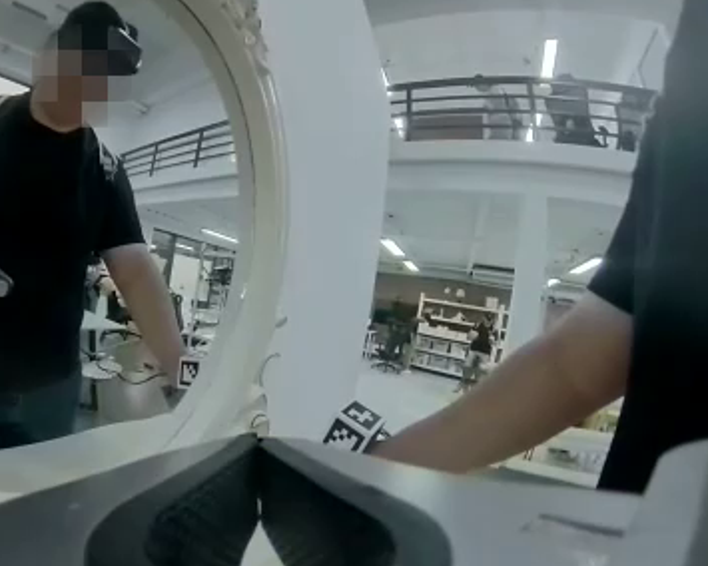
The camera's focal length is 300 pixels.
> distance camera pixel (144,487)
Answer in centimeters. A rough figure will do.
5
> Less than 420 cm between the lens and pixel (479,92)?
yes
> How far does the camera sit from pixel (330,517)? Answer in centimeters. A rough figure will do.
7
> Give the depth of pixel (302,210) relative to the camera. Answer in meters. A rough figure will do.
0.51
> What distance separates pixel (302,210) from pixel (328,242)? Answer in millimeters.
150
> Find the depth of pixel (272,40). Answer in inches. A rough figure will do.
15
